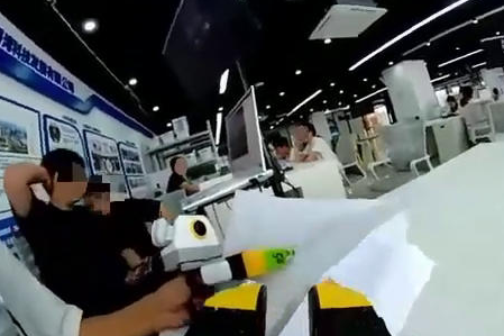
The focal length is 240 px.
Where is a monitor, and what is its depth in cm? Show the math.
Location: (245, 142)
Opposite edges: (240, 100), (248, 170)
Apparent size = √((248 - 240)² + (170 - 100)²) = 70 px
True size ≈ 23.5 cm
Distance from the camera = focal length × true size / apparent size = 240 × 23.5 / 70 = 80.6 cm
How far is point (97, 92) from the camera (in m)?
2.372
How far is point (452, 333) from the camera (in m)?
0.134
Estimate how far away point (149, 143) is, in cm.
472.5
